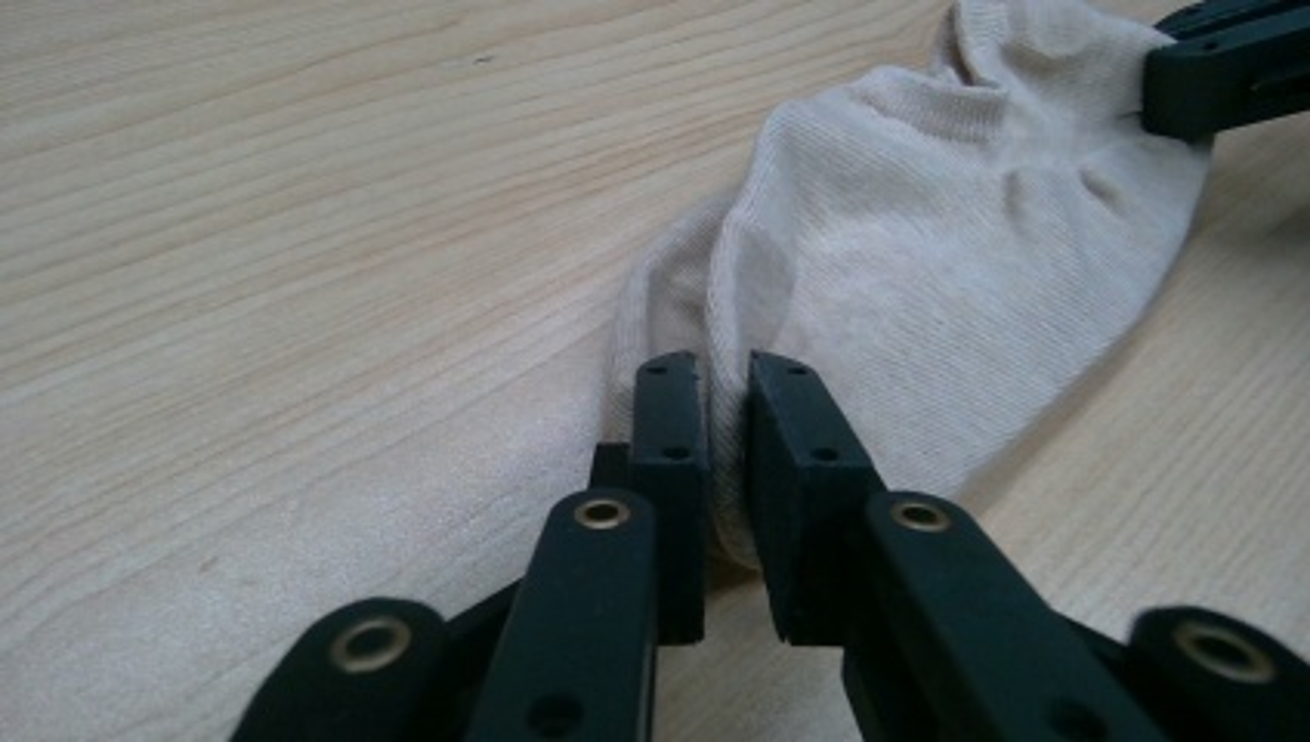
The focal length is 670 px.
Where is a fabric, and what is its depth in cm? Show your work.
Pixel: (934, 255)
Edge pixels: (770, 120), (1050, 400)
Apparent span = sqrt((1050 - 770)^2 + (400 - 120)^2) = 396 px
Real span ≈ 8.1 cm
Depth = focal length * real span / apparent span = 670 * 8.1 / 396 = 13.7 cm
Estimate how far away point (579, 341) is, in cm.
13.8
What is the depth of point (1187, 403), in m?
0.148
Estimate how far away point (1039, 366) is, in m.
0.134
